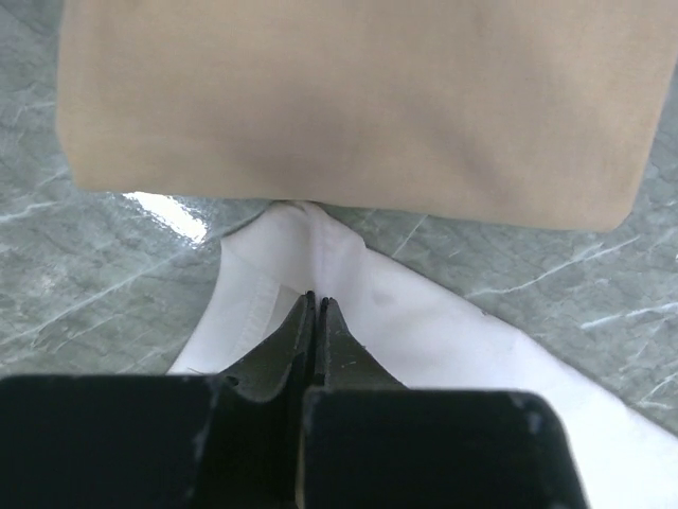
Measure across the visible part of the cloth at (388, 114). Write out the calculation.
Actual size ~ 22.7 cm
Endpoints: (57, 114), (659, 114)
Size in the image = 659 - 57 = 602 px
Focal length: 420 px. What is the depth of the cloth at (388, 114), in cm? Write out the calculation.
Depth = focal length * actual size / size in the image = 420 * 22.7 / 602 = 15.8 cm
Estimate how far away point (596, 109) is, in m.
0.167
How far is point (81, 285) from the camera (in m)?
0.181
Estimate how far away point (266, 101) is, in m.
0.140
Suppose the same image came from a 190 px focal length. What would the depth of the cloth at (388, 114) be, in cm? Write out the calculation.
Depth = focal length * actual size / size in the image = 190 * 22.7 / 602 = 7.2 cm
